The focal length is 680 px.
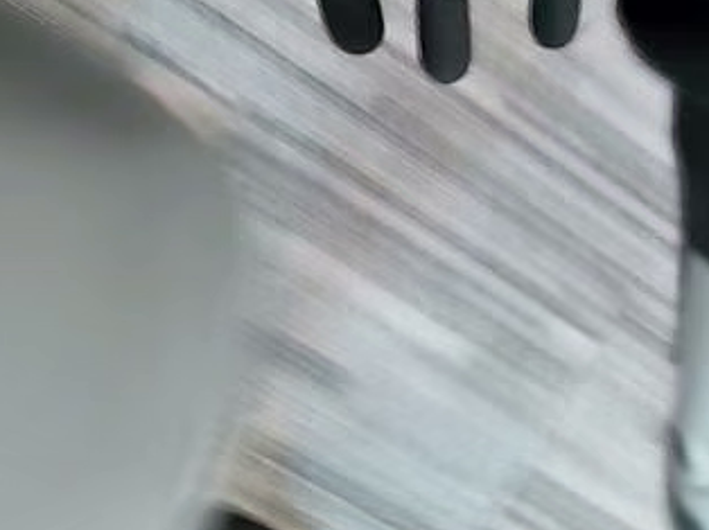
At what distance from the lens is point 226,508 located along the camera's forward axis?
1.923ft

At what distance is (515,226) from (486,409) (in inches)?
6.22

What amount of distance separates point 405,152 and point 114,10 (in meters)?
0.235

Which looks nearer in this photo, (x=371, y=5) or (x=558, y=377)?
(x=371, y=5)

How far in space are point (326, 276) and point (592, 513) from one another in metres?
0.318

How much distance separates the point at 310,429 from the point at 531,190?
265 millimetres

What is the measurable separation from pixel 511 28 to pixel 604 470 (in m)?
0.405

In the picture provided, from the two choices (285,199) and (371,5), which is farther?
(285,199)

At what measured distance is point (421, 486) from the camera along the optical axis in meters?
0.595

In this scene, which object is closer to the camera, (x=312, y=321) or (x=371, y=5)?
(x=371, y=5)

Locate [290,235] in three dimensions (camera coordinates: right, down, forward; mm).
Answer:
(-48, -26, 569)

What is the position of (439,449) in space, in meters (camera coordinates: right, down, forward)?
(0.073, 0.152, 0.595)

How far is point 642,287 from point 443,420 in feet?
0.705

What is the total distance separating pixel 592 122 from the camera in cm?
58.7

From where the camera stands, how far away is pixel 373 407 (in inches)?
23.09

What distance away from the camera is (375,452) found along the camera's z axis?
0.590 metres

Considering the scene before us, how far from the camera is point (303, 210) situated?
0.569 metres

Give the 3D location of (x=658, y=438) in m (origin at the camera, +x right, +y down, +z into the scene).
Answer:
(0.279, 0.162, 0.617)

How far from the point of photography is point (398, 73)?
0.567m

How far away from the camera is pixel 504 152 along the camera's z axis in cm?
58.1

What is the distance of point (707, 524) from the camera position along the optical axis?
0.110 meters
